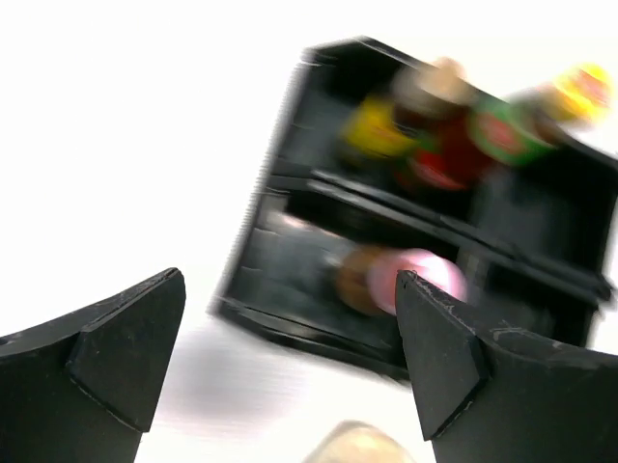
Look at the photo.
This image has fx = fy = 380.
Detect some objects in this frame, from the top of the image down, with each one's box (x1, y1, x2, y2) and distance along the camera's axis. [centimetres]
1. black shelf organizer: [217, 39, 618, 380]; 39.9 cm
2. beige round object: [392, 58, 476, 120]; 21.5 cm
3. yellow jar: [344, 95, 417, 159]; 28.6 cm
4. brown round object: [335, 245, 388, 315]; 33.0 cm
5. pink round container: [367, 249, 466, 314]; 26.4 cm

